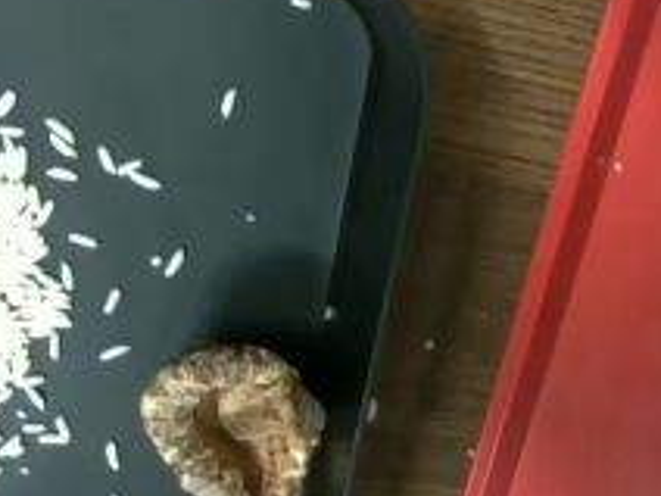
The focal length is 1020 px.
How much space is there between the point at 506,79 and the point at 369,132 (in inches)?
1.33

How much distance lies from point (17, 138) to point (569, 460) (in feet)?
0.499

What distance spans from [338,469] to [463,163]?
76mm

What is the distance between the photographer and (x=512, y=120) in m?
0.232

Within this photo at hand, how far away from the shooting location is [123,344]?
249mm

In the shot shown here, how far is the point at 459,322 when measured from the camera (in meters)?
0.248

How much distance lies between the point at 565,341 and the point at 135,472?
10.9 cm

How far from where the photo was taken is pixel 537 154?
0.235 m

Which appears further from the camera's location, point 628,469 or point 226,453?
point 628,469

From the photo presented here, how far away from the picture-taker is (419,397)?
25.5 centimetres

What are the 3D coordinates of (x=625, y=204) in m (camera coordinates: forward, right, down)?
(0.236, 0.071, -0.010)

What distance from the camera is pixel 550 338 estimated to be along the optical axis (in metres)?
0.247

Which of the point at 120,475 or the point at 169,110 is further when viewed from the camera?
the point at 120,475

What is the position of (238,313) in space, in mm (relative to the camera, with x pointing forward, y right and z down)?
(247, -20, 15)

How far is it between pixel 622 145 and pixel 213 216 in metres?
0.096

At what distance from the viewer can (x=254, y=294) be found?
24.5 cm

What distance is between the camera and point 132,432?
0.842 ft

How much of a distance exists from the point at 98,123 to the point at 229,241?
38mm

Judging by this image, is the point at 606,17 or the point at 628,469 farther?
the point at 628,469

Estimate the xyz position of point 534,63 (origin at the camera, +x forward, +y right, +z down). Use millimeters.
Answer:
(228, 47, -42)

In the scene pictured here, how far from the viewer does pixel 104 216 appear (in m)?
0.240
